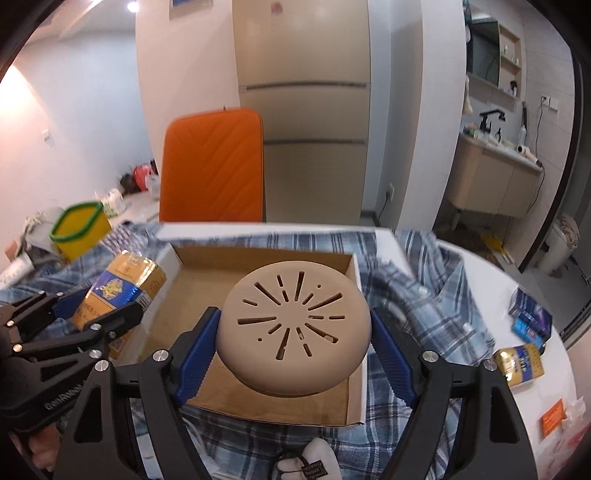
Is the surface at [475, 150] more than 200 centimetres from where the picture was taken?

No.

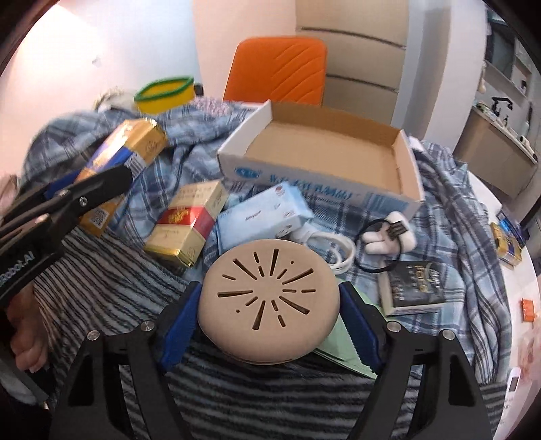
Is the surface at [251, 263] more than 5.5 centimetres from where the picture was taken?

Yes.

